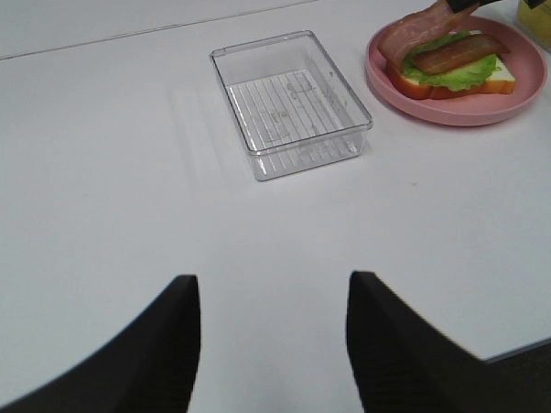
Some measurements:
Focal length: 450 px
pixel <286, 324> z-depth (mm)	377
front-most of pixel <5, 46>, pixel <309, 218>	pixel <309, 218>
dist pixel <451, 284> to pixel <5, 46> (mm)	681
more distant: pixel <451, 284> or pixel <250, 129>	pixel <250, 129>
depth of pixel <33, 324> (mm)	386
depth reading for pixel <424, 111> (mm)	506
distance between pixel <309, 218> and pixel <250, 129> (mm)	146
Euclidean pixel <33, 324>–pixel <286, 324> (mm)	212
